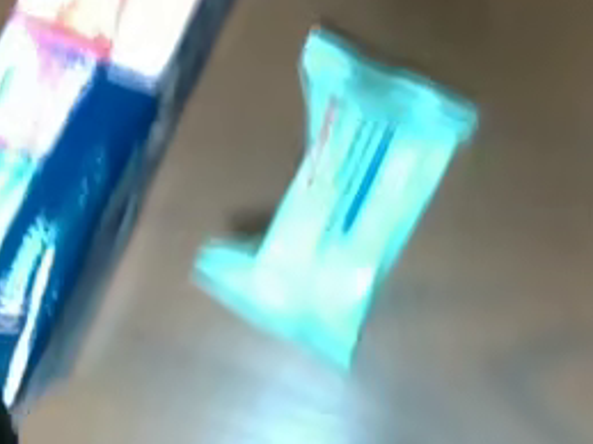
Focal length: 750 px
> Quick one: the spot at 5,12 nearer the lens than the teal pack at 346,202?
No.
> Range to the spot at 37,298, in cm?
Looks like 33 cm.
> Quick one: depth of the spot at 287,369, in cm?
37 cm or so.
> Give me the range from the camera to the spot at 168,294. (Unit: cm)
38 cm from the camera.
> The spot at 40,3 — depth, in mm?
The spot at 40,3 sits about 320 mm away.
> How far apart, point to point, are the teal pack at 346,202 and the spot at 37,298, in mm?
Looks like 139 mm.
